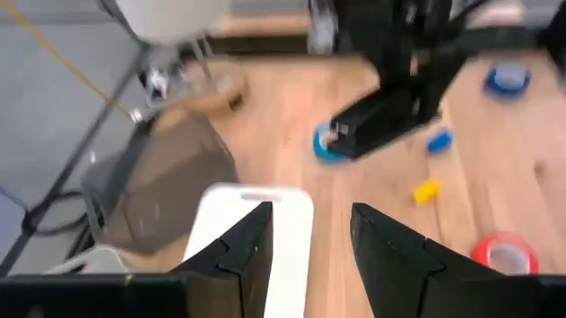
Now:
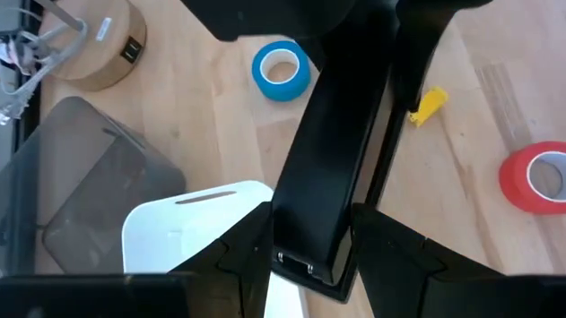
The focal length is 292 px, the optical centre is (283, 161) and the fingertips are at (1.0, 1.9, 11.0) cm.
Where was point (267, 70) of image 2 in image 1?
[321, 140]
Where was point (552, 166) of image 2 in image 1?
[509, 257]
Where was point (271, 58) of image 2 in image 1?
[325, 135]
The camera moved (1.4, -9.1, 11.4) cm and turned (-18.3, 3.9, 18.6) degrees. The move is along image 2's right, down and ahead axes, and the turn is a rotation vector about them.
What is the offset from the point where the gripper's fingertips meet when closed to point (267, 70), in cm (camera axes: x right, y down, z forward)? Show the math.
In image 1: (321, 140)
Lens distortion: small
Without the rotation = (321, 140) rotated by (18.3, -3.9, -18.6) degrees = (278, 34)
Parallax in y = 34 − 70 = -36 px
Pixels from centre = 34 − 161 = -127 px
Depth = (focal length × move down − pixels from centre × move ahead) ÷ parallax = (292 × (-9.1) − (-127) × 11.4) ÷ (-36) = (-2657.2 − (-1447.8)) ÷ (-36) = -1209.4 ÷ (-36) = 33.6 cm
Right of the camera = (x − centre x) × depth ÷ focal length = (267 − 283) × 33.6 ÷ 292 = -1.8 cm
Down from the camera = (y − centre y) × depth ÷ focal length = (70 − 161) × 33.6 ÷ 292 = -10.5 cm
From the fingertips = (right, down, depth) − fingertips = (-1.8, -10.5, 33.6) − (1.0, 1.9, 11.0) = (-2.8, -12.4, 22.6) cm
Between the fingers? no
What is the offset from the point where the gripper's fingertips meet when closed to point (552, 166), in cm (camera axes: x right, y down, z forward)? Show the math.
In image 1: (509, 257)
Lens distortion: small
Without the rotation = (509, 257) rotated by (18.3, -3.9, -18.6) degrees = (479, 92)
Parallax in y = 92 − 166 = -74 px
Pixels from centre = 92 − 161 = -69 px
Depth = (focal length × move down − pixels from centre × move ahead) ÷ parallax = (292 × (-9.1) − (-69) × 11.4) ÷ (-74) = (-2657.2 − (-786.6)) ÷ (-74) = -1870.6 ÷ (-74) = 25.3 cm
Right of the camera ≈ 23.8 cm
Down from the camera ≈ 0.4 cm
From the fingertips = (right, down, depth) − fingertips = (23.8, 0.4, 25.3) − (1.0, 1.9, 11.0) = (22.8, -1.5, 14.3) cm
Between the fingers? no
